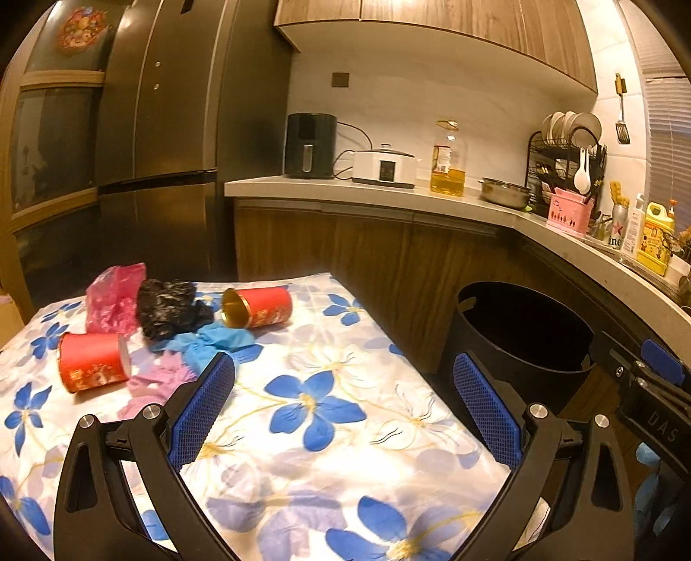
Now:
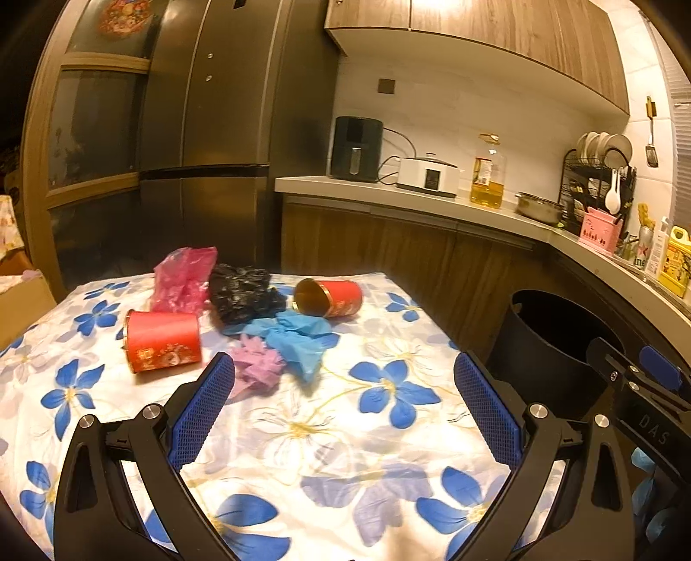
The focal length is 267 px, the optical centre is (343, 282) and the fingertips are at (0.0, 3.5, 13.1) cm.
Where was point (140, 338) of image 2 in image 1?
[70, 361]
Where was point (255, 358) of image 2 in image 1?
[166, 376]
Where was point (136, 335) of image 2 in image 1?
[67, 357]
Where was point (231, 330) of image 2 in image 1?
[156, 346]
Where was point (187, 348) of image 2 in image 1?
[110, 368]
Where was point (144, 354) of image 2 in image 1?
[74, 375]
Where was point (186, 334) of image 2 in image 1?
[108, 354]
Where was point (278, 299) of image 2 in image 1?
[205, 311]
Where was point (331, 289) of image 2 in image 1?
[251, 298]
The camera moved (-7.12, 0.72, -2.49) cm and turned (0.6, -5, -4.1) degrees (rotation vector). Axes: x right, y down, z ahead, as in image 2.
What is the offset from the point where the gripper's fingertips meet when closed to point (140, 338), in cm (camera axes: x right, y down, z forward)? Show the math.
Same point in image 1: (70, 361)
Lens distortion: too large to triangulate
Estimated depth ~ 20.0 cm
Right of the camera ~ -19.8 cm
Down from the camera ~ 5.5 cm
From the fingertips = (right, down, depth) - fingertips = (-19.8, 5.5, 20.0) - (0.0, 3.5, 13.1) = (-19.8, 2.0, 6.9) cm
Would the fingertips close on that exact spot? no
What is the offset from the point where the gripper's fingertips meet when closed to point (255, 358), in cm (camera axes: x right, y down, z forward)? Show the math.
Same point in image 1: (166, 376)
Lens distortion: too large to triangulate
Estimated depth ~ 24.1 cm
Right of the camera ~ -8.5 cm
Down from the camera ~ 7.3 cm
From the fingertips = (right, down, depth) - fingertips = (-8.5, 7.3, 24.1) - (0.0, 3.5, 13.1) = (-8.5, 3.8, 11.0) cm
Would the fingertips close on that exact spot? no
